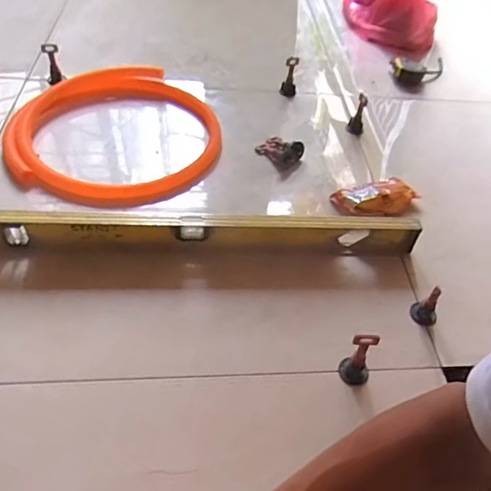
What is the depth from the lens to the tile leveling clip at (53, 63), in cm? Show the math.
Edges: (48, 43), (56, 84)
True span across the line of sight ≈ 7.5 cm
Apparent span = √((56 − 48)² + (84 − 43)²) = 42 px
Focal length ≈ 460 px
Distance = focal length × true span ÷ apparent span = 460 × 7.5 ÷ 42 = 82.1 cm
